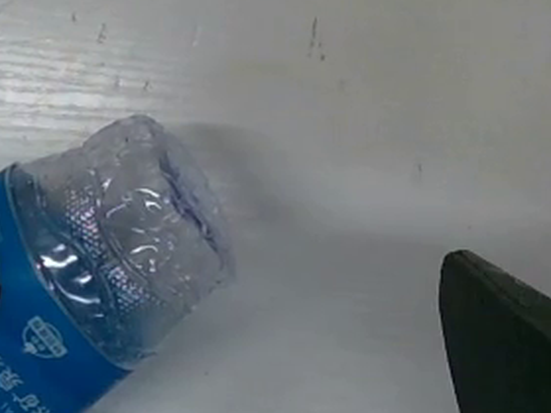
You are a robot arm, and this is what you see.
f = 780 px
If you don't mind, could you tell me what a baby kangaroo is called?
A joey
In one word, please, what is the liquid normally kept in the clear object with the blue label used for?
Drinking
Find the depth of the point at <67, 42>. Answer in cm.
25.2 cm
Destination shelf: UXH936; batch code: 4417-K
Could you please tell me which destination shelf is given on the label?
Shelf UXH936
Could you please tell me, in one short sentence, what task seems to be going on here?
A gripper seems to be picking up or placing a plastic bottle on a pale surface.
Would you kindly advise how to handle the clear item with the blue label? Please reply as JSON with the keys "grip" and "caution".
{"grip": "gentle but secure", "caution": "avoid squeezing hard, as the thin plastic can crumple"}
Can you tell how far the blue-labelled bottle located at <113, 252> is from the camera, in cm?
20.0 cm
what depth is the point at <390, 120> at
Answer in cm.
25.0 cm
